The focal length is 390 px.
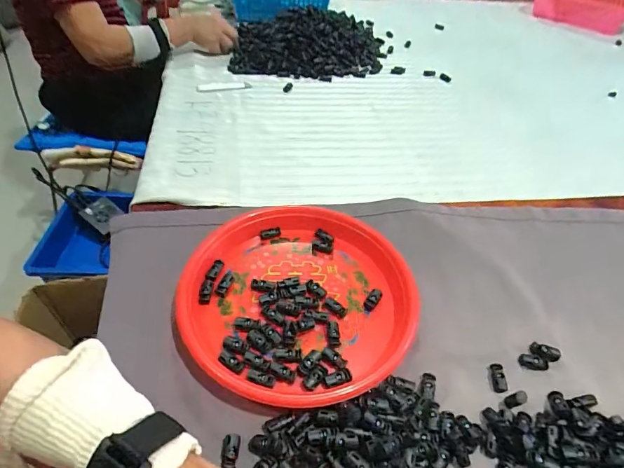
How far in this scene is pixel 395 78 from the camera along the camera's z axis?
896 millimetres

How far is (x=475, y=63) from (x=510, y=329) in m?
0.905

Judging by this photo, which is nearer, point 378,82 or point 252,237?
point 252,237

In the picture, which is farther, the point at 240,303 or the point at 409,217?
the point at 409,217

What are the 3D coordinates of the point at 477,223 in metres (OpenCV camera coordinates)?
(0.235, -0.014, 0.553)

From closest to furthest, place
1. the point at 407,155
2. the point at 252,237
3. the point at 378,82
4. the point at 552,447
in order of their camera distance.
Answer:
the point at 552,447 → the point at 252,237 → the point at 407,155 → the point at 378,82

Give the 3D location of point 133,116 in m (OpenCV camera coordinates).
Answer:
(-0.456, -0.300, 0.999)

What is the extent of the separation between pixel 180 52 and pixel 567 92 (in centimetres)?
88.5

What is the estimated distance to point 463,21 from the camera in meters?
1.247

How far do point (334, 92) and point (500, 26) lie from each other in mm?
754

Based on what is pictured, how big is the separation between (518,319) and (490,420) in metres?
0.134

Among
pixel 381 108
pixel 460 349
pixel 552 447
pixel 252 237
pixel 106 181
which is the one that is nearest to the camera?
pixel 552 447

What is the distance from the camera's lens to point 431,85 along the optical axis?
2.887ft

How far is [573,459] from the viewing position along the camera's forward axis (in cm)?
33.4

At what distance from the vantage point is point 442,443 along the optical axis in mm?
350

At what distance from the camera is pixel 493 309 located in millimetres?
458

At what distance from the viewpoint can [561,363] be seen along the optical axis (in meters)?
0.415

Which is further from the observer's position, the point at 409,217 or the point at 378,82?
the point at 378,82

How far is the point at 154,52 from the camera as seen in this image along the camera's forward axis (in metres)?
0.894

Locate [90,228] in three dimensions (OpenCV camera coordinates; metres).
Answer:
(-0.502, -0.012, 0.883)

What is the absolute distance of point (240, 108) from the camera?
2.514 ft

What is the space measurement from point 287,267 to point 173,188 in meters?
0.226

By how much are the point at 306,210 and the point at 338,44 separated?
582 millimetres
